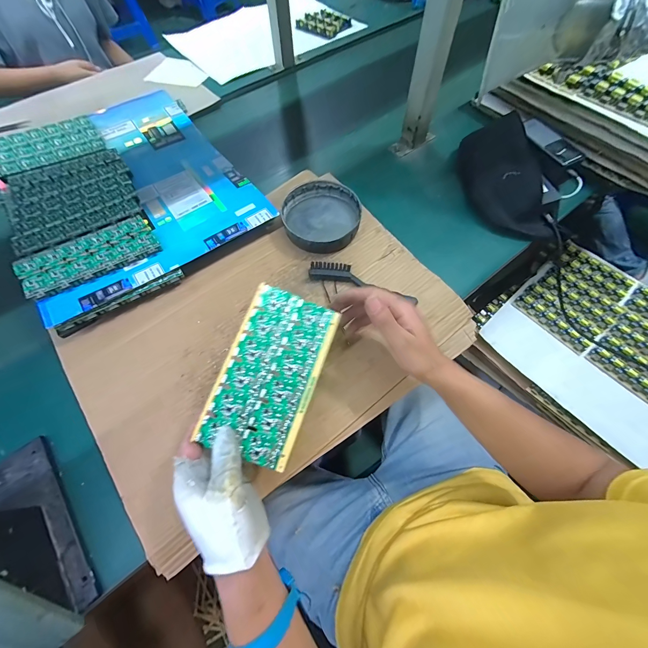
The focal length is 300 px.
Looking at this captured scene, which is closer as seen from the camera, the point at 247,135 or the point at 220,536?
the point at 220,536

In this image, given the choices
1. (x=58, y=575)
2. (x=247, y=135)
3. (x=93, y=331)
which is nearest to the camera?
(x=58, y=575)

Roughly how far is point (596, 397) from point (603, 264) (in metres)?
0.352

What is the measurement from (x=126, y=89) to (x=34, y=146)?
1.105ft

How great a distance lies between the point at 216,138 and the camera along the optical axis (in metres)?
0.683

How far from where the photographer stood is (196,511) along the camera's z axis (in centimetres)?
26.2

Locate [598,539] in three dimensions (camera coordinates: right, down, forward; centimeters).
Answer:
(20.2, 15.8, 22.0)

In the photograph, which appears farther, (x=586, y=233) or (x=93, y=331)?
(x=586, y=233)

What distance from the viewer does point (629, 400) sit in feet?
2.065

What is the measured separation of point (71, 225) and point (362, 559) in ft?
2.198

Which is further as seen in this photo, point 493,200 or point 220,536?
point 493,200

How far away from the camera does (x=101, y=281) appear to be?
431mm

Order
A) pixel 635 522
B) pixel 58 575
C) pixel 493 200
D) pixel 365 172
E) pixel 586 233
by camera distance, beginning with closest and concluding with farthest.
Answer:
pixel 635 522
pixel 58 575
pixel 493 200
pixel 365 172
pixel 586 233

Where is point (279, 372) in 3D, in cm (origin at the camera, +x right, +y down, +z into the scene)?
(-4.7, 5.2, 32.1)

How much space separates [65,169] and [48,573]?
2.008 feet

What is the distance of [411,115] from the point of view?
1.884 feet

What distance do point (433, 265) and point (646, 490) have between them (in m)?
0.380

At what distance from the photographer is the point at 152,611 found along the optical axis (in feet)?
2.235

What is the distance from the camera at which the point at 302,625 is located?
0.314 metres

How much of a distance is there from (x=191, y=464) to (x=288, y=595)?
0.173m

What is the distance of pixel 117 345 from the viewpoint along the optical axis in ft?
1.455

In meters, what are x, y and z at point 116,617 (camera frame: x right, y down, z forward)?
(-0.430, 0.608, 0.621)

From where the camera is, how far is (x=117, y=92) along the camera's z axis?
2.524 feet
